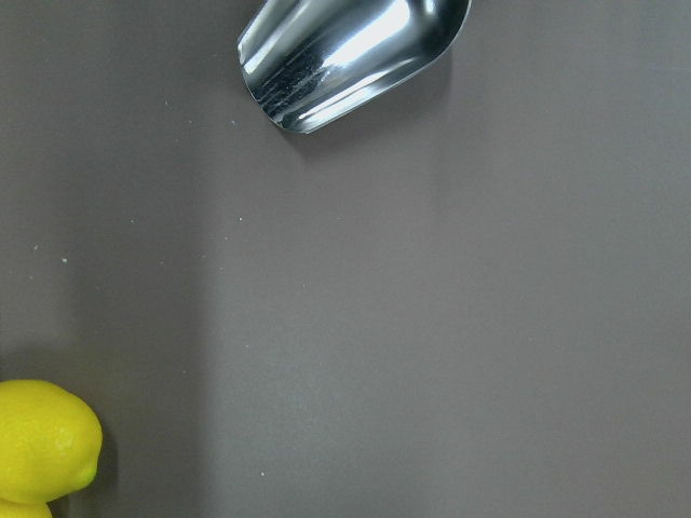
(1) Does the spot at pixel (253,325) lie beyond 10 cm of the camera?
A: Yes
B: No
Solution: A: Yes
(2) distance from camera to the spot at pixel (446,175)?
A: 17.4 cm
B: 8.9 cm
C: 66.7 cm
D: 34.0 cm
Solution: D: 34.0 cm
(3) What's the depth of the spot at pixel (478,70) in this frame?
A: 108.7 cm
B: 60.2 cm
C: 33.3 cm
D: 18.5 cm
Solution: C: 33.3 cm
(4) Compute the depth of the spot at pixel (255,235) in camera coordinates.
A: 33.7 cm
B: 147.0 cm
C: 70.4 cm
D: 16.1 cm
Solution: A: 33.7 cm
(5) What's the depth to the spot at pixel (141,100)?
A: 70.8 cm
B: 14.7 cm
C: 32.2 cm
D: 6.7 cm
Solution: C: 32.2 cm
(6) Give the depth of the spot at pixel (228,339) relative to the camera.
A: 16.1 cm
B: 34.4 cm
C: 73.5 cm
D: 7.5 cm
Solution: B: 34.4 cm
